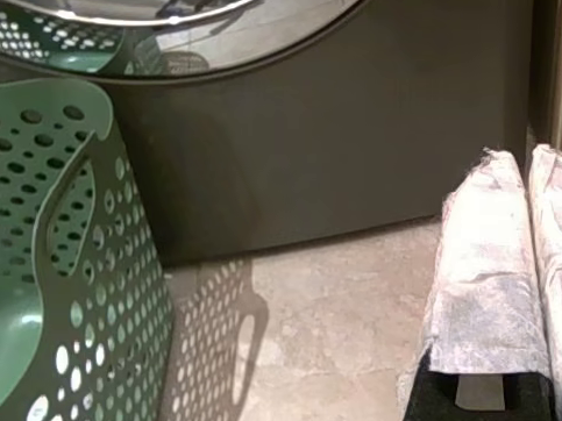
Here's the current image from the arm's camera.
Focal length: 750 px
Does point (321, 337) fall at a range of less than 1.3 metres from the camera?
yes

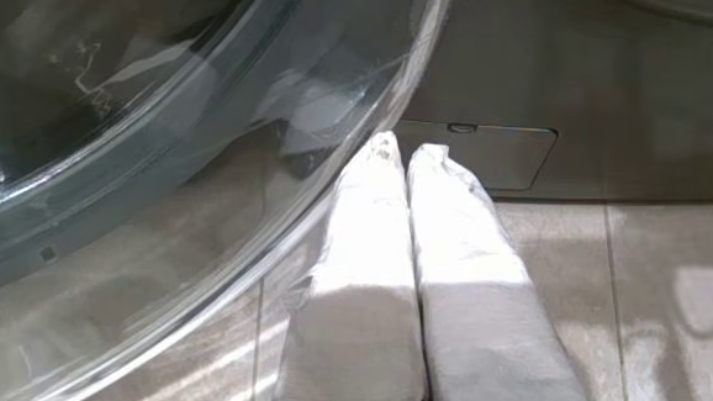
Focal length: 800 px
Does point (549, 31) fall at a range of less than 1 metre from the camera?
yes

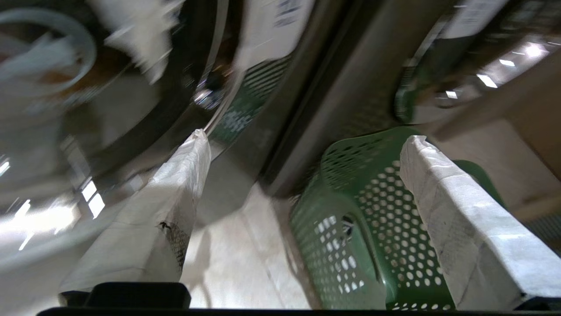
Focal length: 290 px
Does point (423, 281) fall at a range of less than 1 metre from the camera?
yes

